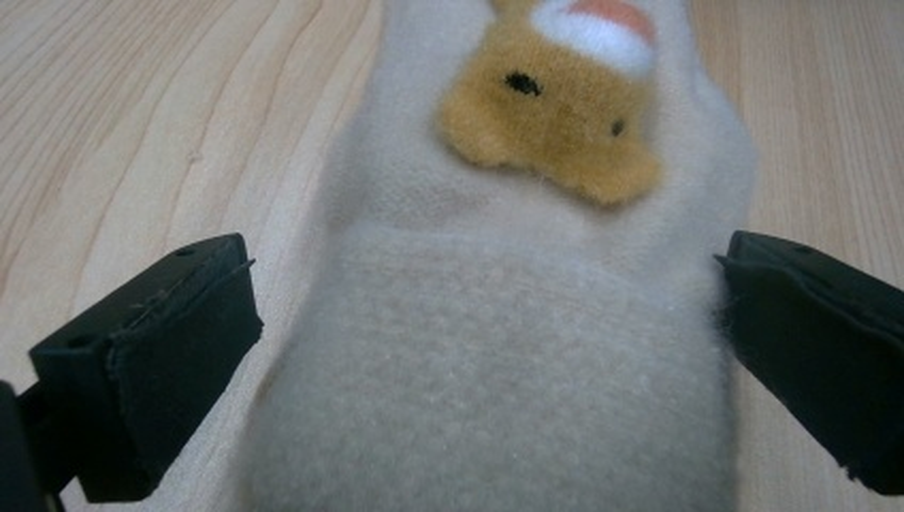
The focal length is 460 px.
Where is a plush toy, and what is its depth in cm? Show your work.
Position in the image: (546, 99)
Edge pixels: (442, 102), (647, 102)
Apparent span = 647 - 442 = 205 px
True span ≈ 3.5 cm
Distance from the camera = focal length · true span / apparent span = 460 · 3.5 / 205 = 7.9 cm
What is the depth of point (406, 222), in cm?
7.1
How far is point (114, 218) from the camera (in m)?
0.113
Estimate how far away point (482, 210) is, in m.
0.072
